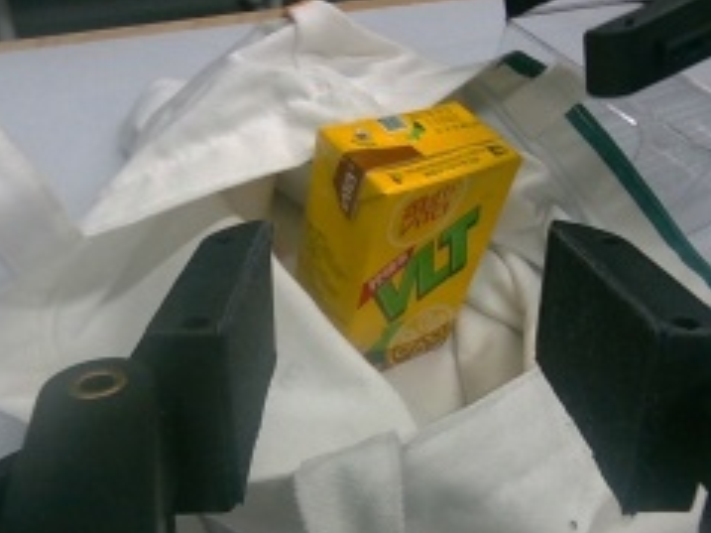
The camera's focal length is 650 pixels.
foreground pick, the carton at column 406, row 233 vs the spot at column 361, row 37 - the carton at column 406, row 233
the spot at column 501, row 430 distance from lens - 166 mm
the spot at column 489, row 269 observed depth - 306 mm
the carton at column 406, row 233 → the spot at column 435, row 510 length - 99 mm
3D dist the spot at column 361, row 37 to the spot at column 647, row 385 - 219 mm
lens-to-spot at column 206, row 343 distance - 76 mm
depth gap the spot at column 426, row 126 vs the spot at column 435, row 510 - 75 mm
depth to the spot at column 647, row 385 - 76 mm
